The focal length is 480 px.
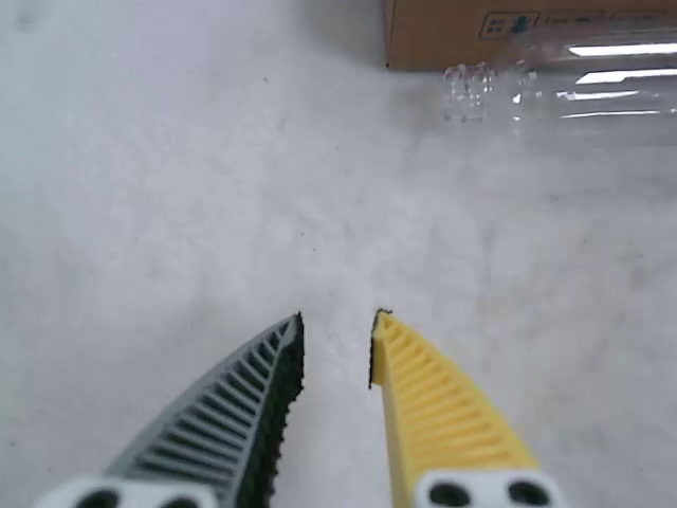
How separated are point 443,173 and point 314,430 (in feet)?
0.347

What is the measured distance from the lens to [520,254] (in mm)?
173

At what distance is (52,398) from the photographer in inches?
6.08

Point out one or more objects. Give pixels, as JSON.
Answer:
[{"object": "clear plastic bottle", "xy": [570, 90]}]

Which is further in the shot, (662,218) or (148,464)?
(662,218)

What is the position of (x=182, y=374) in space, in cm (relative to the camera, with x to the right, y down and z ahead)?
(-5.2, 3.9, 15.7)

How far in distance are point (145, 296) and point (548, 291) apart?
0.141m

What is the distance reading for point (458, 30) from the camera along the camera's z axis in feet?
0.556

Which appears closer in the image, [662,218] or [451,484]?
[451,484]

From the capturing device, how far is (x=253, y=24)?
0.218m

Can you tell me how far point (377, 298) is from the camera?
0.546 feet

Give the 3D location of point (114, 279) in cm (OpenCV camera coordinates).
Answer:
(-8.0, 0.9, 17.0)

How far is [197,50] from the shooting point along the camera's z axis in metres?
0.212

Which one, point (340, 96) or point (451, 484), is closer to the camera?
point (451, 484)

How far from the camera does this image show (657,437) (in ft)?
0.491

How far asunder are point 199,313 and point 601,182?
0.158 metres

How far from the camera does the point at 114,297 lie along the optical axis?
0.548 feet

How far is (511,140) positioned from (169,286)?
14.2 centimetres
